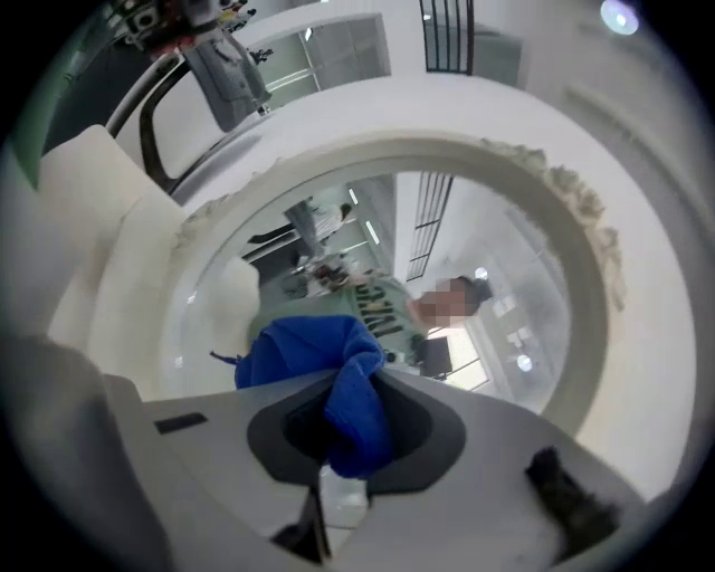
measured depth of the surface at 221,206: 21.1 centimeters
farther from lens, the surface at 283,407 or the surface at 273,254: the surface at 273,254
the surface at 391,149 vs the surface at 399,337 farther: the surface at 399,337
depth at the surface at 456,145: 19.8 centimeters
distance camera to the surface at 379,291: 65.8 centimeters
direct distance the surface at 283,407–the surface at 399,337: 54.3 centimeters
